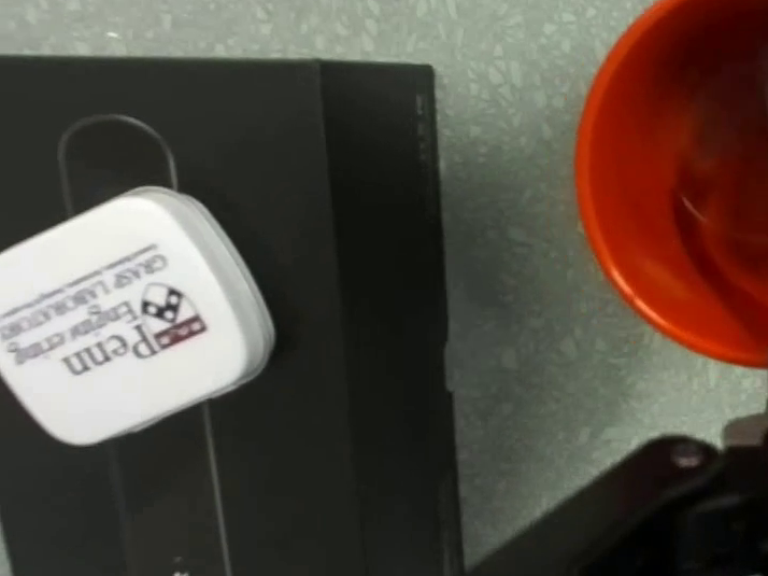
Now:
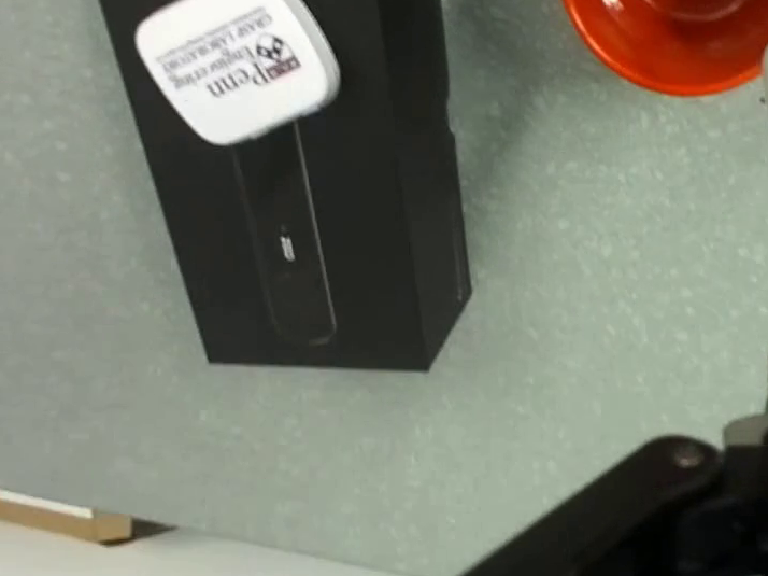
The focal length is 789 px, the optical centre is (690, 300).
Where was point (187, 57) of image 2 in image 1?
[36, 318]
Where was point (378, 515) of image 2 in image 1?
out of view
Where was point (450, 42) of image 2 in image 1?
[451, 273]
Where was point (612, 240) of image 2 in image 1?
hidden
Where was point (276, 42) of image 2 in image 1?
[172, 295]
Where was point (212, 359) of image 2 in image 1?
out of view
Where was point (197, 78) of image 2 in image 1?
[49, 348]
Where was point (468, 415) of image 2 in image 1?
out of view
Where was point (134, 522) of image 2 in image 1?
out of view
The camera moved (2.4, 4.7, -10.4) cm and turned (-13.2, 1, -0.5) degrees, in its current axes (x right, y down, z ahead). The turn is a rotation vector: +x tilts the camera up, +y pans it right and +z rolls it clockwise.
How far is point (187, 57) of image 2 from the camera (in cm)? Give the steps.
Match in image 1: (36, 318)
Lens distortion: small
Without the rotation = (36, 318) rotated by (13.2, -1, 0.5) degrees = (-2, 127)
Parallax in x = -2 - 187 = -189 px
Pixels from centre = -2 - 690 = -692 px
Depth = (focal length · move right - pixels from centre · move ahead) / parallax = (789 · 2.4 - (-692) · (-10.4)) / (-189) = (1893.6 - 7196.8) / (-189) = -5303.2 / (-189) = 28.1 cm
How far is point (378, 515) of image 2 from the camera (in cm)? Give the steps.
Match in image 1: out of view, so can't triangulate
Depth ≈ 49.8 cm
